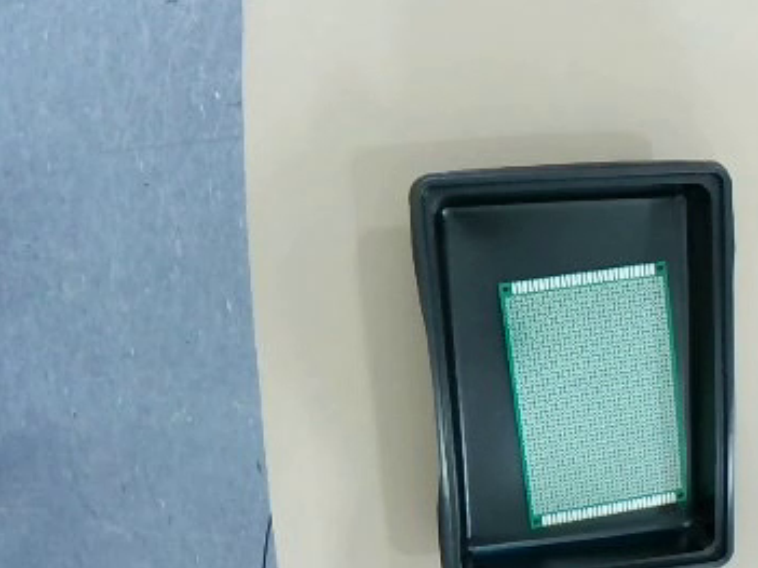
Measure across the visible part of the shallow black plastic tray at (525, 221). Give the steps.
Physical size ~ 13.2 cm
Opposite edges: (434, 386), (730, 368)
Apparent size = sqrt((730 - 434)**2 + (386 - 368)**2) = 297 px
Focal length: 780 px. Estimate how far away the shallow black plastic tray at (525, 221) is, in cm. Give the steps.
Distance from the camera = focal length * physical size / apparent size = 780 * 13.2 / 297 = 34.7 cm
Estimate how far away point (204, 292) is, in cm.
118.0
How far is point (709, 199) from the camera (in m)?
0.32
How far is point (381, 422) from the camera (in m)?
0.36
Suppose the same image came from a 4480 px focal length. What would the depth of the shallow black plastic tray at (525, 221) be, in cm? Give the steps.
Distance from the camera = focal length * physical size / apparent size = 4480 * 13.2 / 297 = 199.1 cm
